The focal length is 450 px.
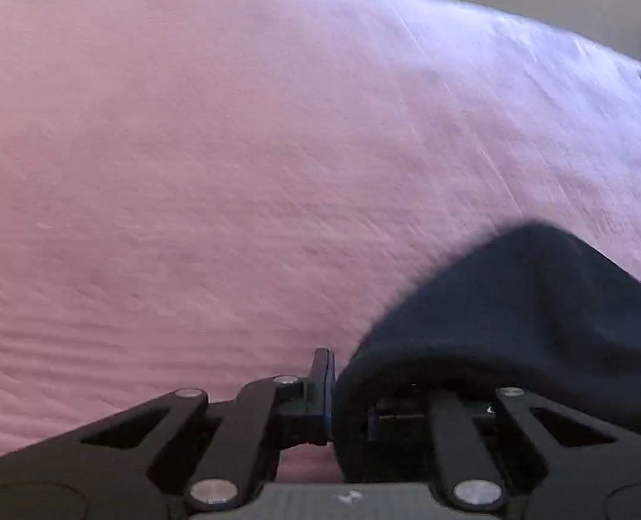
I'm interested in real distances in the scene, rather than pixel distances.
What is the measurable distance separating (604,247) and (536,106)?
271mm

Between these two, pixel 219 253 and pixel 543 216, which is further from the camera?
pixel 543 216

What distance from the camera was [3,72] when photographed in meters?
0.474

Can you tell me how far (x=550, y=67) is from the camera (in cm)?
66.7

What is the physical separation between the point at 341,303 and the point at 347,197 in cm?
10.2

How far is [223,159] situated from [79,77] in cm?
27.0

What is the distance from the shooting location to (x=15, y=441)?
0.183 metres

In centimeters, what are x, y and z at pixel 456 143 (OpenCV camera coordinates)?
(13.1, -11.3, 41.9)

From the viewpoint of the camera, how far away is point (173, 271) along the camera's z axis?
0.903 ft

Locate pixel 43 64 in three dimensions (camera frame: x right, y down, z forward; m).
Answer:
(-0.377, -0.261, 0.489)

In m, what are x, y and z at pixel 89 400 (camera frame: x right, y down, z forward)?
(-0.121, 0.073, 0.208)

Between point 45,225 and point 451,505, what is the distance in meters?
0.326

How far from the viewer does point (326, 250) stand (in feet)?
0.983

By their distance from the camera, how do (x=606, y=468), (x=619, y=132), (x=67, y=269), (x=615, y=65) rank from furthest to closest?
(x=615, y=65)
(x=619, y=132)
(x=67, y=269)
(x=606, y=468)

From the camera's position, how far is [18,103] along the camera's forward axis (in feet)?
1.355

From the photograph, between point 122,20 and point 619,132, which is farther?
point 122,20

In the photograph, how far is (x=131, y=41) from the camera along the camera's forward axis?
0.543m

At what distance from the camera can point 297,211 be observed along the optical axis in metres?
0.325

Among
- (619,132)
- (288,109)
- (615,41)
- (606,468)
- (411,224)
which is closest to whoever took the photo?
(606,468)

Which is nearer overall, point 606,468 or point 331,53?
point 606,468

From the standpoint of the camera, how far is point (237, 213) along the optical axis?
1.039ft

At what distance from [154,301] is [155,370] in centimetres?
4.7

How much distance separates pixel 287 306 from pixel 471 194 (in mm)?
191
